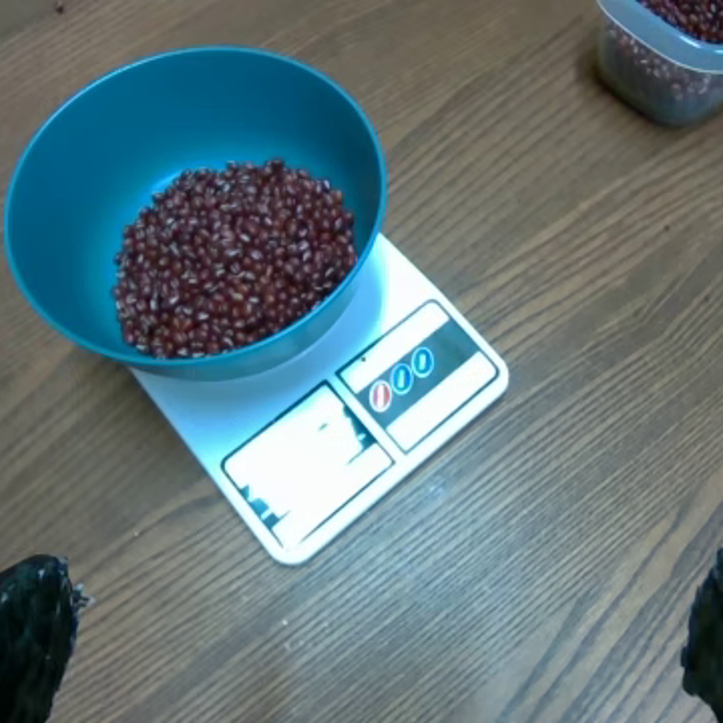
Q: Tell me the sideways distance I'd have to cover to line up with the bowl located at (x=131, y=141). Round it.
A: 13 cm to the left
Q: So how far away from us is the bowl located at (x=131, y=141) in this picture? Round it.
A: 34 cm
